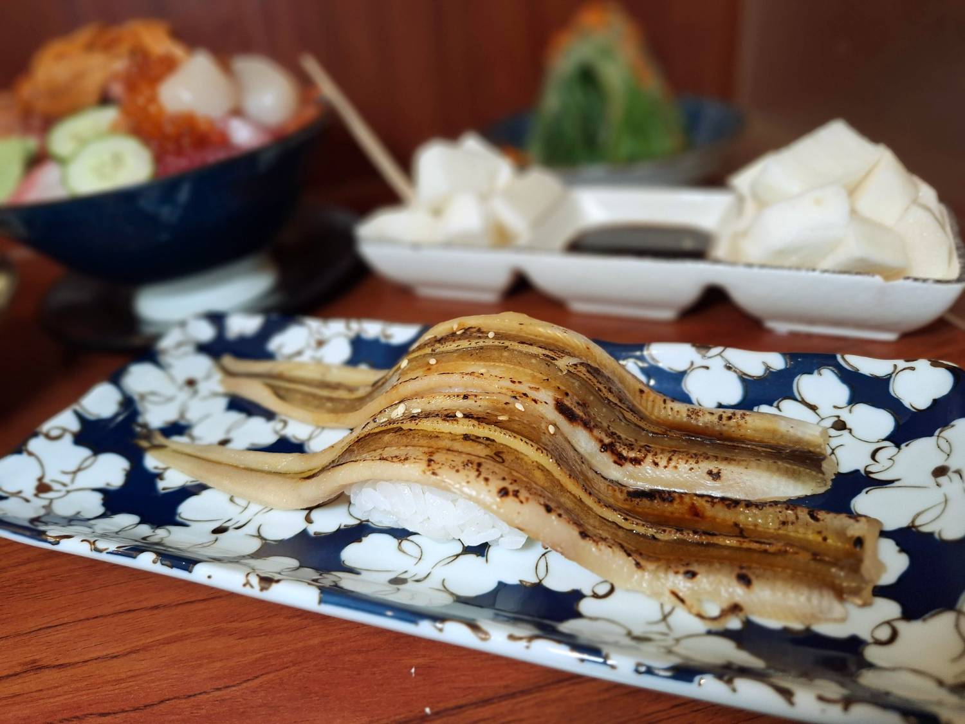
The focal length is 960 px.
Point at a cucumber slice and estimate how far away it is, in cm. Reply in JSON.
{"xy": [108, 164], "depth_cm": 36.1}
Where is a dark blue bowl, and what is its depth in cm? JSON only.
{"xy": [667, 171], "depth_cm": 43.7}
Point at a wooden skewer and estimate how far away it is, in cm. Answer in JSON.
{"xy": [360, 129], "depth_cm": 42.8}
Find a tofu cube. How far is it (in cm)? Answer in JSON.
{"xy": [816, 163], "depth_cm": 32.2}
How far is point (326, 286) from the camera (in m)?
0.411
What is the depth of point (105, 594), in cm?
27.3
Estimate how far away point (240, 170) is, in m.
0.367
